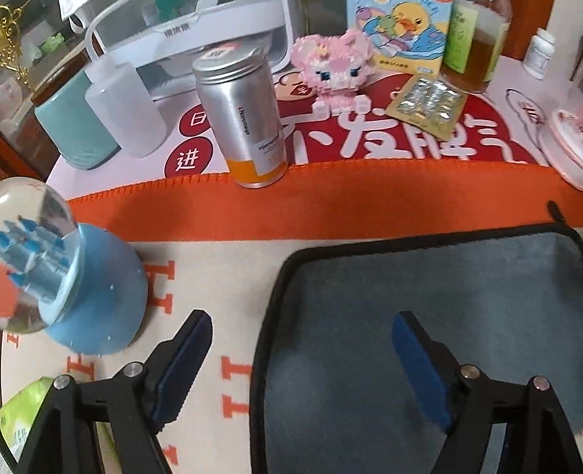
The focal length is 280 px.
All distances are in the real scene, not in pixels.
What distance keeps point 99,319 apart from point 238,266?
0.358 ft

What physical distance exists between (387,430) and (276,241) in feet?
0.498

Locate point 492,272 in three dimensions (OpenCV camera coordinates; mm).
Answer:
(146, 25, 161)

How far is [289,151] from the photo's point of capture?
247 mm

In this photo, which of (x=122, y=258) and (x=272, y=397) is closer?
(x=272, y=397)

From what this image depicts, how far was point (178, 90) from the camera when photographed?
1.072 ft

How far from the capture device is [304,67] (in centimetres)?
22.1

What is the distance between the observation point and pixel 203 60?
144 millimetres

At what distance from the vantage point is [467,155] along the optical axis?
22.2cm

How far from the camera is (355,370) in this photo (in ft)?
0.489

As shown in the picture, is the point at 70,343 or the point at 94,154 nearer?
the point at 70,343

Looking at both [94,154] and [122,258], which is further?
[94,154]

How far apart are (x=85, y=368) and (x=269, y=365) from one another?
179mm

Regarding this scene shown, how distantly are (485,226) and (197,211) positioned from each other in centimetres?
24.4

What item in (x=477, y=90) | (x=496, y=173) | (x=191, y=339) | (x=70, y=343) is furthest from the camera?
(x=477, y=90)

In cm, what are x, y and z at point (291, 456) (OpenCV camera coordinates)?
(-0.1, 12.7, 12.3)

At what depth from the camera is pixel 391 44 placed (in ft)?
0.848

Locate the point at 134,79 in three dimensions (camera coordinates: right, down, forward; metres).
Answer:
(-0.160, -0.160, 0.212)

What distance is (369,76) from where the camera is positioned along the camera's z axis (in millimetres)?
291

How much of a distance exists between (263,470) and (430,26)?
43.5cm

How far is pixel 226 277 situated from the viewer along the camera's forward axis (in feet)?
0.648

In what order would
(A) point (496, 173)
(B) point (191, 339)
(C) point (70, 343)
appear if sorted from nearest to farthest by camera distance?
1. (B) point (191, 339)
2. (C) point (70, 343)
3. (A) point (496, 173)

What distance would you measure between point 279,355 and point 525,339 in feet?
0.578
